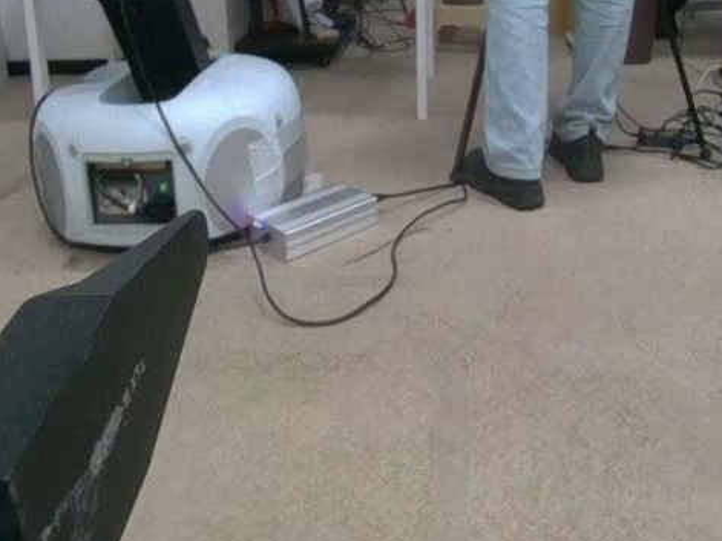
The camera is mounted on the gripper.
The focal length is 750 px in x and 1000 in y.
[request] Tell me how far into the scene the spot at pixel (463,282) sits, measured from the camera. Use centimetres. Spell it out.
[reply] One hundred thirty centimetres
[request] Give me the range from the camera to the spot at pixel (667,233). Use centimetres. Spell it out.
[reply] One hundred forty-one centimetres
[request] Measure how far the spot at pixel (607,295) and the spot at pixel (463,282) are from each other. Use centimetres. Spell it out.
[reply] Twenty-five centimetres
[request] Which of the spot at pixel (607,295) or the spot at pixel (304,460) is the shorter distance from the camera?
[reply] The spot at pixel (304,460)
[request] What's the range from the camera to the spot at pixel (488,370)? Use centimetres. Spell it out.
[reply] One hundred eight centimetres
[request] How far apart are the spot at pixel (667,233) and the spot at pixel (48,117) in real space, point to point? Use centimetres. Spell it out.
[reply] One hundred nineteen centimetres
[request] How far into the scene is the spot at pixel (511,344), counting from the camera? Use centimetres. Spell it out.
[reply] One hundred thirteen centimetres
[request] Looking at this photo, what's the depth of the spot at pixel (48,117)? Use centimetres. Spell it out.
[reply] One hundred forty-four centimetres
